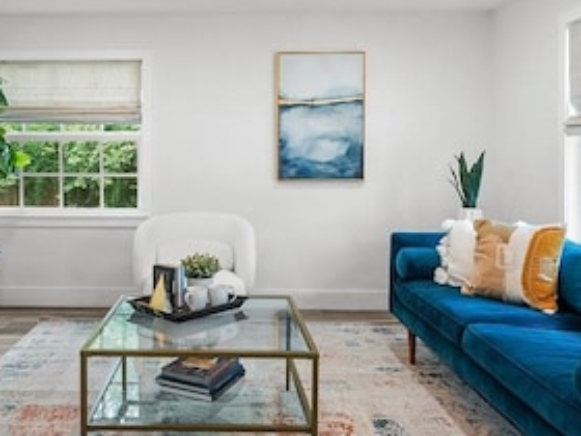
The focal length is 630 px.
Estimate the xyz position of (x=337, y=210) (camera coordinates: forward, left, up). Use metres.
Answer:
(5.13, -0.35, 0.07)

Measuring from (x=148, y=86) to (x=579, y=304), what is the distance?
3.29 metres

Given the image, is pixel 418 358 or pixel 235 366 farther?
pixel 418 358

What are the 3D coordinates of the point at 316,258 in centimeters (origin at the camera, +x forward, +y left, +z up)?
(516, -18, -31)

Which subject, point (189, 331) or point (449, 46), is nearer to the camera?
point (189, 331)

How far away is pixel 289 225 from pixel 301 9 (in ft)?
5.54

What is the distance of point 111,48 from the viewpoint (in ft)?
15.8

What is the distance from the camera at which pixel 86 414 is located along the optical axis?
2342mm

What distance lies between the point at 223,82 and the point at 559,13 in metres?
2.34

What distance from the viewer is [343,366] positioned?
12.5 ft

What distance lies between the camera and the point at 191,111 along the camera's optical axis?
195 inches

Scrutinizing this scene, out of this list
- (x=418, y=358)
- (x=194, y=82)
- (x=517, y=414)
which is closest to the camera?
(x=517, y=414)

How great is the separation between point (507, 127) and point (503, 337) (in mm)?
2511

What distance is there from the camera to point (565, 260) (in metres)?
3.45

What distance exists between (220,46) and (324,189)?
1.40m

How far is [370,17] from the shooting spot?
500 centimetres

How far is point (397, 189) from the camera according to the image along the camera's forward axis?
16.9 feet

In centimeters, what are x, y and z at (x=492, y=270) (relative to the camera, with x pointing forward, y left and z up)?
(355, -104, -27)

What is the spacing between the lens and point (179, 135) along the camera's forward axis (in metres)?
4.96

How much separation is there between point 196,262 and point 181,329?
61 centimetres

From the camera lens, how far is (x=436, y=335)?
134 inches

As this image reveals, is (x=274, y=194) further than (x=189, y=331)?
Yes

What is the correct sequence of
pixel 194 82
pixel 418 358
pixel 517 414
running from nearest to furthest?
pixel 517 414 < pixel 418 358 < pixel 194 82
